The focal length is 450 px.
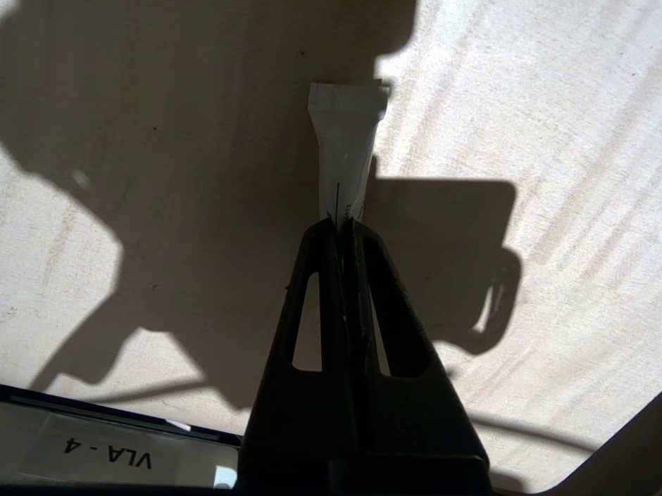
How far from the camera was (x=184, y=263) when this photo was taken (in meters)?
0.128

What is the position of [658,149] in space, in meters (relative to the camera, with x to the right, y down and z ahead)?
(0.085, -0.026, 0.123)

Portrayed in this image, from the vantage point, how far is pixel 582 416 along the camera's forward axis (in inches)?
7.09

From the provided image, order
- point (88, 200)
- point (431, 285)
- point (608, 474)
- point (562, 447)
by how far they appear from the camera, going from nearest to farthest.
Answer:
point (88, 200), point (431, 285), point (562, 447), point (608, 474)

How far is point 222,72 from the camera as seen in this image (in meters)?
0.103

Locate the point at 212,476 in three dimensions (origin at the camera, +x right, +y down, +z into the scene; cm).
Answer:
(-8.7, 16.7, 32.5)

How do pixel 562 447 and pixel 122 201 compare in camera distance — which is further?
pixel 562 447

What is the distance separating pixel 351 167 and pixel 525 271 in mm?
66

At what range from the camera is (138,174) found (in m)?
0.113

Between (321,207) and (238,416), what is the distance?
0.301 feet

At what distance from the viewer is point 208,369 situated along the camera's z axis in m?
0.151

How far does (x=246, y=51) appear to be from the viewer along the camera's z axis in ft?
0.331

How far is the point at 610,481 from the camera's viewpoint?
1272mm

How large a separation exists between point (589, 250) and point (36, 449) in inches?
13.32

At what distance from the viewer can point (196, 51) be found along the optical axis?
0.100m

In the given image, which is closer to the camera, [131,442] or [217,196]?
[217,196]

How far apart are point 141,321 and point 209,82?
7.7 centimetres

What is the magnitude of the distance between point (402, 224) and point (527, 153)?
3.6 centimetres

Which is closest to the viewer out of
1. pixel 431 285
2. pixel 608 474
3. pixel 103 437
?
pixel 431 285

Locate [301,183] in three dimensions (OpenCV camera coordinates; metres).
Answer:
(-0.008, -0.017, 0.119)

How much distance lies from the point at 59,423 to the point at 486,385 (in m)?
0.298

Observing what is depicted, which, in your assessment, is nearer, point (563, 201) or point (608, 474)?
point (563, 201)

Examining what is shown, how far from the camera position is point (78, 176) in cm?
11.2
